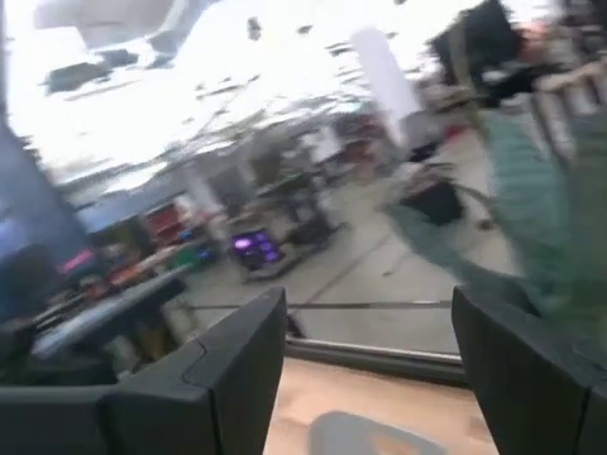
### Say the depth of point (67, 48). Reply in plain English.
The range from the camera to point (67, 48) is 465.6 cm.

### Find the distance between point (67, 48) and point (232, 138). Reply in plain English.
A string stretched from point (67, 48) to point (232, 138) would measure 198.6 cm.

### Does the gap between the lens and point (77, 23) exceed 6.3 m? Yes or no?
no

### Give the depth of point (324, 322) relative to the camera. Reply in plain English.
The z-distance from the camera to point (324, 322) is 311.2 cm.

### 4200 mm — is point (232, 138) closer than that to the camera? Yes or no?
no

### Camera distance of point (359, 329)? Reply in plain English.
From where the picture was taken, point (359, 329) is about 269.9 cm away.

